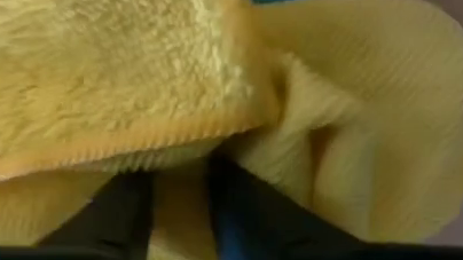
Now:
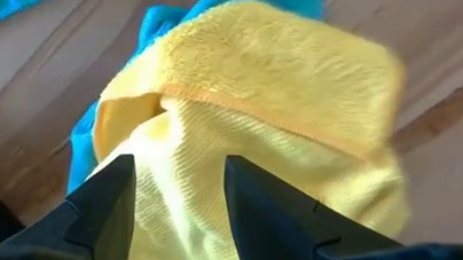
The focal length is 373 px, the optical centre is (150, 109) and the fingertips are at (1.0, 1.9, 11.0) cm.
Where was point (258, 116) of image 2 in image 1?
[39, 167]
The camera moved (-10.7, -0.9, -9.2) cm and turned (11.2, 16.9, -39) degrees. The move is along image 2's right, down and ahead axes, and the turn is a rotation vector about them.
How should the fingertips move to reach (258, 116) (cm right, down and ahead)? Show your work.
Match in image 1: (39, 167)
Lens distortion: small
Corrected for the turn = (39, 167) rotated by (-11.2, -16.9, 39) degrees = (-136, 113)
Parallax in x = -136 - 258 = -394 px
Pixels from centre = -136 - 150 = -286 px
Depth = (focal length × move right - pixels from centre × move ahead) / parallax = (373 × (-10.7) - (-286) × (-9.2)) / (-394) = (-3991.1 - 2631.2) / (-394) = -6622.3 / (-394) = 16.8 cm
Right of the camera = (x - centre x) × depth / focal length = (258 - 150) × 16.8 / 373 = 4.9 cm
Down from the camera = (y - centre y) × depth / focal length = (116 - 109) × 16.8 / 373 = 0.3 cm
From the fingertips = (right, down, depth) - fingertips = (4.9, 0.3, 16.8) - (1.0, 1.9, 11.0) = (3.9, -1.6, 5.8) cm
Is that point where the fingertips would close? no
